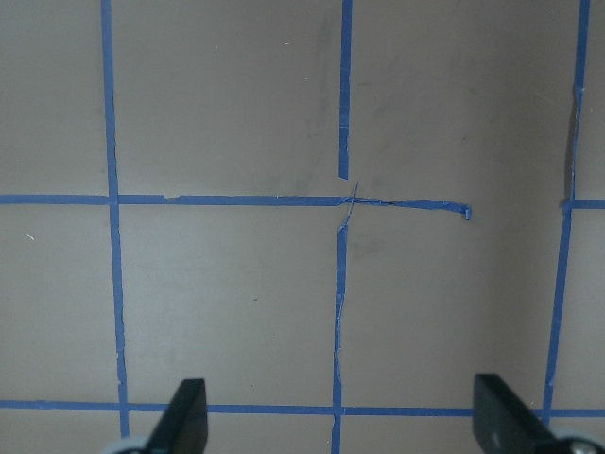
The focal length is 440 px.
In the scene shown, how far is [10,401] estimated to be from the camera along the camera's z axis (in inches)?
19.65

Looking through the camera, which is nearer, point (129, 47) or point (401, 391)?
point (129, 47)

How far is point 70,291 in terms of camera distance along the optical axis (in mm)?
479

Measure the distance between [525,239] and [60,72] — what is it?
51.1 cm

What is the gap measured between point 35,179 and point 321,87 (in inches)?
12.41

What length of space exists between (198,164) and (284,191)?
0.093m

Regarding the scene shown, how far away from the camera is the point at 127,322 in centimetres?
48.3

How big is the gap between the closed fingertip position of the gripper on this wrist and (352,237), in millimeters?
311

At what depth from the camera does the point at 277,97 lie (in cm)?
44.5

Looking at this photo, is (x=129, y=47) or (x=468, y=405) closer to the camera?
(x=129, y=47)

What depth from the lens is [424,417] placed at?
0.494 meters

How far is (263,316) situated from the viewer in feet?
1.573

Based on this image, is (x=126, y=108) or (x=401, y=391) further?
(x=401, y=391)

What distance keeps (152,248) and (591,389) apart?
0.508 m

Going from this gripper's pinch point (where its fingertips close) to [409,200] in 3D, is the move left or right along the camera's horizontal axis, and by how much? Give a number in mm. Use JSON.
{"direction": "right", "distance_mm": 99}

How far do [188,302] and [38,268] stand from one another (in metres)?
0.167

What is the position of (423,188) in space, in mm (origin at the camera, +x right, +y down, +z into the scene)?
(125, -42, 456)

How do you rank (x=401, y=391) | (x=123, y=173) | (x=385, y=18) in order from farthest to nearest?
(x=401, y=391) → (x=123, y=173) → (x=385, y=18)

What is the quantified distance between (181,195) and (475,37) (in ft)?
1.103

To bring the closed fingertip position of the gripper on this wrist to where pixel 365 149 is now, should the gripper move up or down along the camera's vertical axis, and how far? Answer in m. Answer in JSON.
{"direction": "up", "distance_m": 0.139}

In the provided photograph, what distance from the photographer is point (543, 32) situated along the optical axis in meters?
0.431

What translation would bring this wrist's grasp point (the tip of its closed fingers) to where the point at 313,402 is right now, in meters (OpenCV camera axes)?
(-0.001, 0.138, 0.333)

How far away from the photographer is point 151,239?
0.469m

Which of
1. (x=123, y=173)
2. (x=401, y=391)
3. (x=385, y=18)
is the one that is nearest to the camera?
(x=385, y=18)

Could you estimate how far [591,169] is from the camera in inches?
17.72

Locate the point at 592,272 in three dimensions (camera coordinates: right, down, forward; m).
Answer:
(0.308, 0.047, 0.466)

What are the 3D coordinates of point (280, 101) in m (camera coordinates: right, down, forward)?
(-0.024, -0.129, 0.446)
